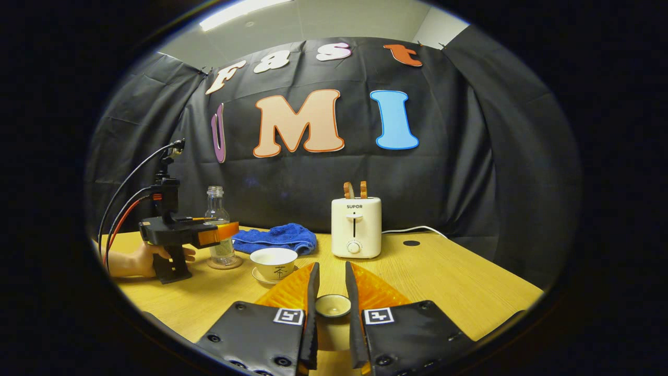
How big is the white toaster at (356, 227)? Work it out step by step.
Actual span ≈ 12.6 cm
Opposite edges: (331, 227), (381, 227)
Apparent span = 381 − 331 = 50 px
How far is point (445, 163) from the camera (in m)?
0.53
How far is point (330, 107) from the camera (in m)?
0.59
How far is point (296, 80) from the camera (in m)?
0.61
